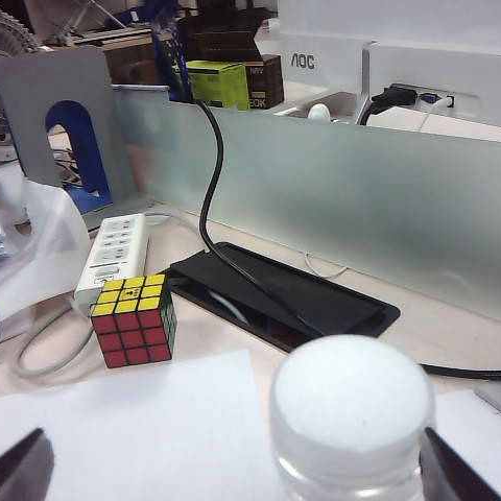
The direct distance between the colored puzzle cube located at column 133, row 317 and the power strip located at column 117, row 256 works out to 139 millimetres.
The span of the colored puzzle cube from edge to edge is 74 millimetres.
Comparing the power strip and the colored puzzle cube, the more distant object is the power strip.
